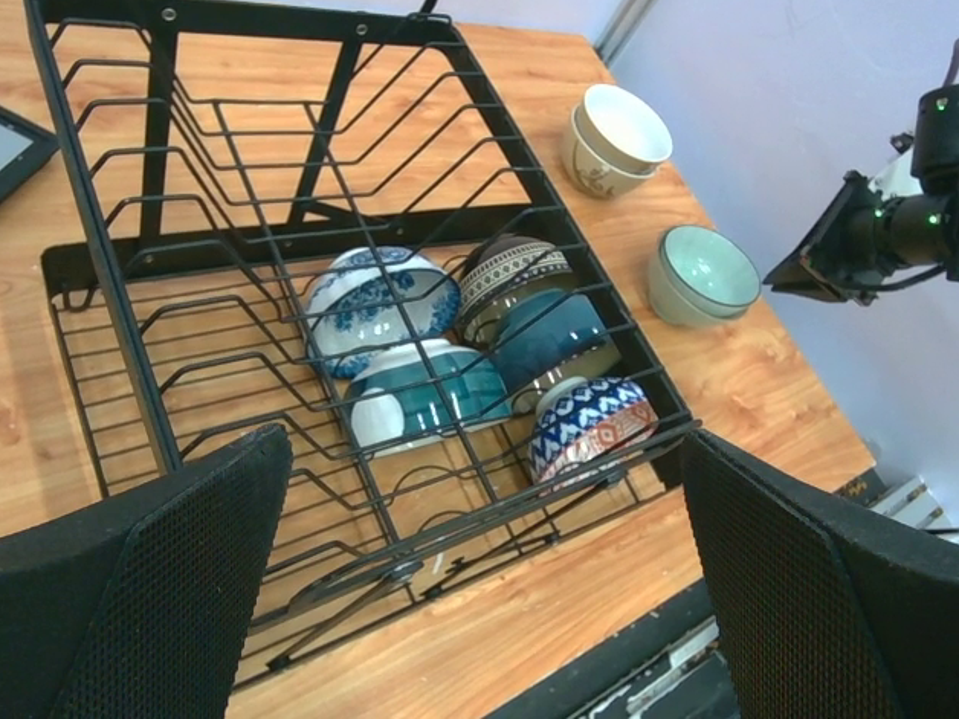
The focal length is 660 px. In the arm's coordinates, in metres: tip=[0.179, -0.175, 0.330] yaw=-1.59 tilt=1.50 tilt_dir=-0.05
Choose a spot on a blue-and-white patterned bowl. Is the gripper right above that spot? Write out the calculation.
Blue-and-white patterned bowl: at (362, 322)
Spot straight below the gripper: (379, 547)
Error right in the image ≈ 0.018 m (measured parallel to the ground, though from here the point appears left of the landing spot)
Error up in the image ≈ 0.229 m
Image right, in the arm's axes = (cos(yaw), sin(yaw)) = (cos(-1.59), sin(-1.59)) = (-0.019, -1.000)
Image up, in the arm's axes = (-sin(yaw), cos(yaw)) = (1.000, -0.019)
Move = error right × image right + error up × image up = 0.018 × (-0.019, -1.000) + 0.229 × (1.000, -0.019) = (0.229, -0.022) m
Goal = tip + move = (0.179, -0.175) + (0.229, -0.022) = (0.408, -0.197) m
Distance to move = √(0.229² + (-0.022)²) = 0.230 m
Lined up (within 0.02 m)? 0.230 ≥ 0.02, so no
